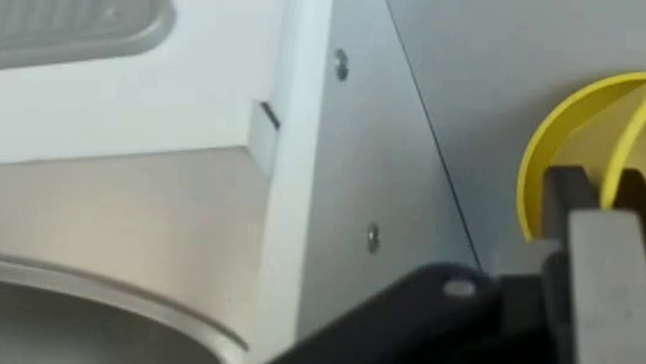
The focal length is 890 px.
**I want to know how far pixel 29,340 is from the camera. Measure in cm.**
35.5 centimeters

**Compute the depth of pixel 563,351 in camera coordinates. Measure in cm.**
10.0 centimeters

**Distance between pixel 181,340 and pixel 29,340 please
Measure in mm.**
72 millimeters

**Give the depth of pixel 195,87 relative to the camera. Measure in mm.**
192 millimeters

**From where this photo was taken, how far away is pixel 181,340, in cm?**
31.6 centimeters

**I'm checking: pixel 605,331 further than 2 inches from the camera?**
yes

